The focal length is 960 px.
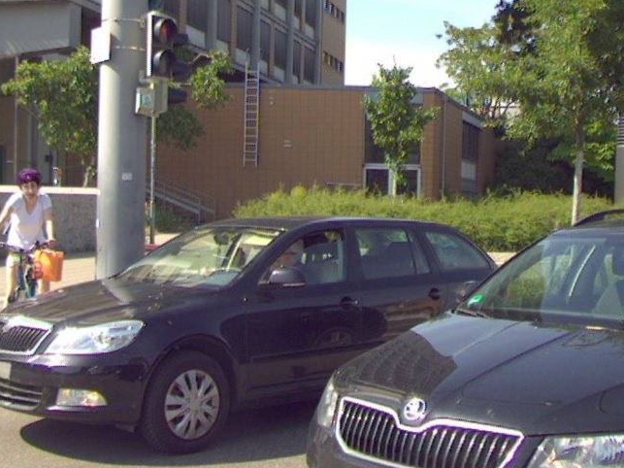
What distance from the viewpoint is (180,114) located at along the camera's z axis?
30248 mm

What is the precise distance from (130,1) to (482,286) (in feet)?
16.2

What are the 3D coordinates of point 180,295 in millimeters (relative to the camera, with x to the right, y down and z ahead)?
(-834, 375, 6055)

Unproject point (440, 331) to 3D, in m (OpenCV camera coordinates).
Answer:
(0.58, 0.42, 4.41)

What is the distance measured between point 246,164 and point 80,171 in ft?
21.2

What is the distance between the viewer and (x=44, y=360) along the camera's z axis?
5.83 meters

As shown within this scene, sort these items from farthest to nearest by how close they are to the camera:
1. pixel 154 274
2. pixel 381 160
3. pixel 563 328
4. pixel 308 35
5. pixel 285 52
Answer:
1. pixel 308 35
2. pixel 285 52
3. pixel 381 160
4. pixel 154 274
5. pixel 563 328

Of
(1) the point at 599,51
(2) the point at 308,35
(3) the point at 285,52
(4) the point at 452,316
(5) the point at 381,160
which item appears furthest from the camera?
(2) the point at 308,35

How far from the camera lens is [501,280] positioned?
5.07 meters

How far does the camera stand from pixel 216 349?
638 centimetres

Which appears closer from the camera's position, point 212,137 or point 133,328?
point 133,328

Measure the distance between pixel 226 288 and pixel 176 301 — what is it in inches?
16.3

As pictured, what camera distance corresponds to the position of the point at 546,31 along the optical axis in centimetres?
1335

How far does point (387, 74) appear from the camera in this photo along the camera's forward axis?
28.4 m

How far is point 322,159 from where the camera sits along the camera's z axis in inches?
1363

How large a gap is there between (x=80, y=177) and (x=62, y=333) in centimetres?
3117

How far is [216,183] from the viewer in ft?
116

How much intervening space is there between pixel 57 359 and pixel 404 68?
2360 centimetres

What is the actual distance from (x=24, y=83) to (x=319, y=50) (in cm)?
3817

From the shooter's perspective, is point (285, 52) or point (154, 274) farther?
point (285, 52)

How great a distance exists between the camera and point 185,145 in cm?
3098

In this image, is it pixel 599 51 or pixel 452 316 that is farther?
pixel 599 51

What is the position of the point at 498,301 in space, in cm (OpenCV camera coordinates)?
(94, 33, 499)
